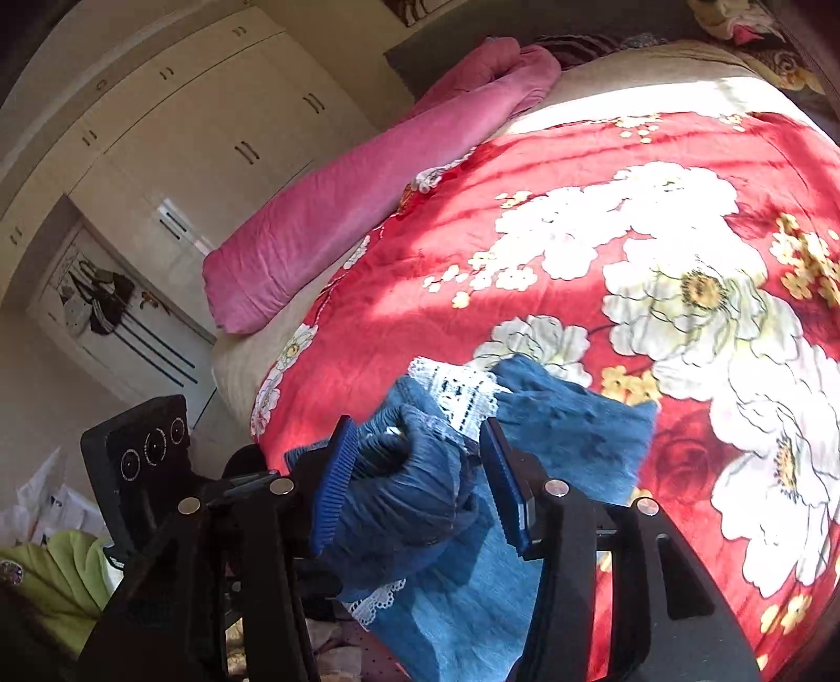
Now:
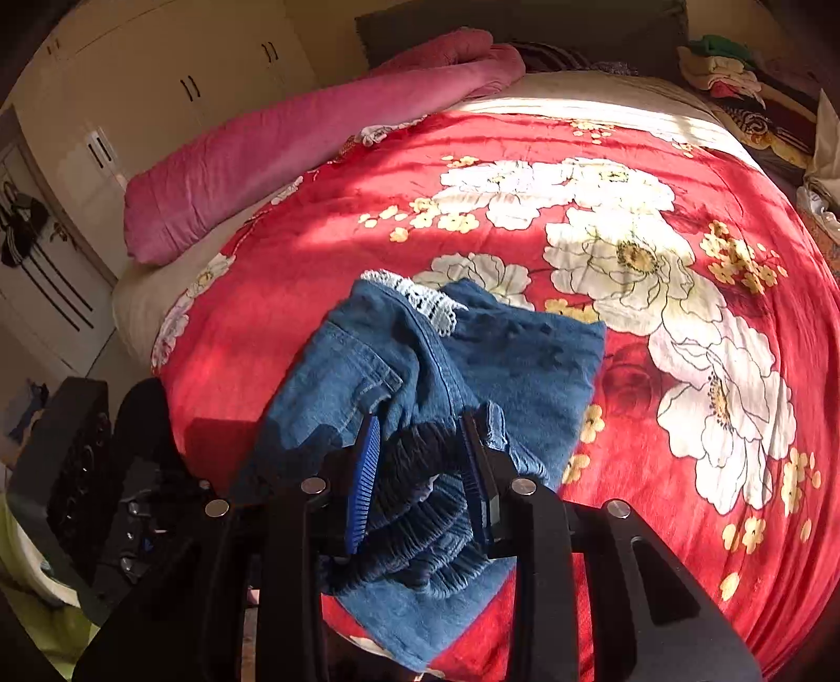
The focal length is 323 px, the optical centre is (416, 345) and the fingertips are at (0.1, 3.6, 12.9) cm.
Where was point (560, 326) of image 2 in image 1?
[603, 411]
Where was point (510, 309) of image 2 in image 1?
[561, 387]
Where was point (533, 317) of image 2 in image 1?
[576, 403]
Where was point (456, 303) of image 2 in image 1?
[497, 387]
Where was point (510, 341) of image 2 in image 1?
[552, 428]
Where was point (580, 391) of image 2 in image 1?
[621, 484]
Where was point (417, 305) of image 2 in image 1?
[456, 392]
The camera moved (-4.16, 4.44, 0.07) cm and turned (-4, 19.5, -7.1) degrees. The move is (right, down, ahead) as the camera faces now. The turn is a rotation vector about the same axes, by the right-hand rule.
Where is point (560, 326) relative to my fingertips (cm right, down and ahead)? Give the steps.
Match in image 1: (603, 411)
Lens distortion: too large to triangulate
Depth by eye: about 16.6 cm
Right of the camera: about 8.0 cm
Down from the camera: about -1.1 cm
From the fingertips = (right, down, depth) - fingertips = (8.0, -1.1, 16.6) - (0.1, 3.6, 12.9) = (7.9, -4.7, 3.7) cm
Between the fingers? no
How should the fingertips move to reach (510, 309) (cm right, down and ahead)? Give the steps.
Match in image 1: (561, 387)
Lens distortion: small
With the camera's turn undone = (561, 387) rotated by (4, -19.5, 7.1) degrees = (438, 371)
Shift in x = 438 - 510 = -72 px
Pixels from centre = 438 - 416 = 22 px
Depth = (focal length * move right - pixels from centre * move ahead) / shift = (323 * (-4.16) - 22 * 0.07) / (-72) = (-1343.68 - 1.54) / (-72) = -1345.22 / (-72) = 18.7 cm
Right of the camera: about 5.6 cm
Down from the camera: about -2.1 cm
From the fingertips = (right, down, depth) - fingertips = (5.6, -2.1, 18.7) - (0.1, 3.6, 12.9) = (5.5, -5.7, 5.8) cm
Between the fingers? no
